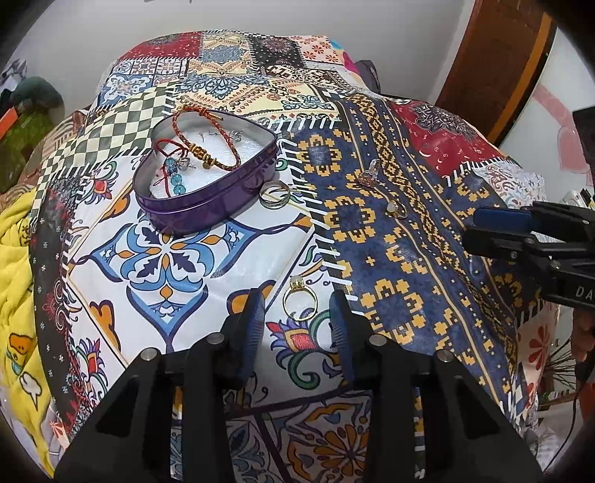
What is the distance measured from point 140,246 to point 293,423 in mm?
134

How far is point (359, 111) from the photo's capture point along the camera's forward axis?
21.4 cm

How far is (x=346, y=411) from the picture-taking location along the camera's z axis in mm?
83

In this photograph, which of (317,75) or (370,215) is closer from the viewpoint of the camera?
(370,215)

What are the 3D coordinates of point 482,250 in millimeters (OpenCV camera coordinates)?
(118, 7, 111)

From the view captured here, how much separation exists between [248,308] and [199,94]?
0.748ft

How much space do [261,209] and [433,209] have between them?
0.158 meters

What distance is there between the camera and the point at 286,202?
15.5cm

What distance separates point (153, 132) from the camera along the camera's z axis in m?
0.134

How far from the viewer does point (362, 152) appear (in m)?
0.202

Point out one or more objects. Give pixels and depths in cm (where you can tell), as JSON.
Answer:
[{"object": "pale stone", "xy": [296, 285], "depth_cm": 12.5}, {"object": "ornate ring", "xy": [368, 177]}, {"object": "wooden door", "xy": [502, 67]}, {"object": "purple heart-shaped tin", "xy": [193, 219], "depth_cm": 12.7}, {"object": "wide band ring", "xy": [274, 195]}, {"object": "gold ring", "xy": [397, 209]}]

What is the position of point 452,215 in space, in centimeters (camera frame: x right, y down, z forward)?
(14.3, -2.2, 17.6)

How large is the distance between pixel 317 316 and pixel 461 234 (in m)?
0.149

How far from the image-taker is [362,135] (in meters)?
0.205

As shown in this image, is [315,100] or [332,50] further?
[332,50]

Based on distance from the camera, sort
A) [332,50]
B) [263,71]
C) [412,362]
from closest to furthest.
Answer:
[412,362]
[263,71]
[332,50]

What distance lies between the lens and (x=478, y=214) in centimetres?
13.9

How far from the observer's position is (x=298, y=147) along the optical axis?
19.0cm
